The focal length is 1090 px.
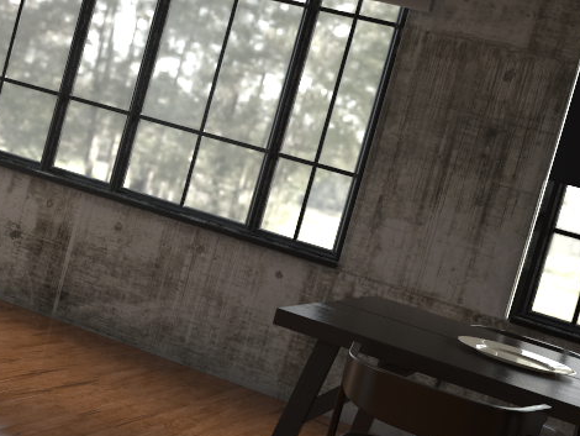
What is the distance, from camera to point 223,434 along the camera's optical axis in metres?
6.15

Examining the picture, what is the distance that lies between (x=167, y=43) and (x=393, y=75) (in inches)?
68.1

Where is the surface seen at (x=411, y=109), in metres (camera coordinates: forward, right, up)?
(7.18, 0.79, 0.71)

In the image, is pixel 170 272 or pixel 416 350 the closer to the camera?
pixel 416 350

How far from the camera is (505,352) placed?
16.5 feet

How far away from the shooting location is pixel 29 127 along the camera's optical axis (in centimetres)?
824

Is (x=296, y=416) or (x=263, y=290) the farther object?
(x=263, y=290)

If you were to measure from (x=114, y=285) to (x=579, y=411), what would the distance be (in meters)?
4.46

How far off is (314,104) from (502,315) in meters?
1.91

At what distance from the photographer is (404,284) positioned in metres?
7.16

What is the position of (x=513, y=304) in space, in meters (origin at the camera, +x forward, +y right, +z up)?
(7.01, 1.43, -0.55)

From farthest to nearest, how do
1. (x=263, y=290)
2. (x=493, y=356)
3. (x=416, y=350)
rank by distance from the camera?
1. (x=263, y=290)
2. (x=493, y=356)
3. (x=416, y=350)

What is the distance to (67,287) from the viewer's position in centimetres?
797

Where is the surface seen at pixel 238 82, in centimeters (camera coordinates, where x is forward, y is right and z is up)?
(769, -36, 96)

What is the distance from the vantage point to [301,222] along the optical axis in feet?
24.6

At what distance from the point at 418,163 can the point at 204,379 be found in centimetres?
204

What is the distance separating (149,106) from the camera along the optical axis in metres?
7.92

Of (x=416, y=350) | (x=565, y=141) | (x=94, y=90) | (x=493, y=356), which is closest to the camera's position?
(x=416, y=350)

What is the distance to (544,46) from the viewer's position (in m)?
6.92

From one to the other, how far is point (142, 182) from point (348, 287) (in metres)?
1.75

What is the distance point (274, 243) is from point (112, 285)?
1.27m

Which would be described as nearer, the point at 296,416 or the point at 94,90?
the point at 296,416

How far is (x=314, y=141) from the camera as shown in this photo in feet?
24.6
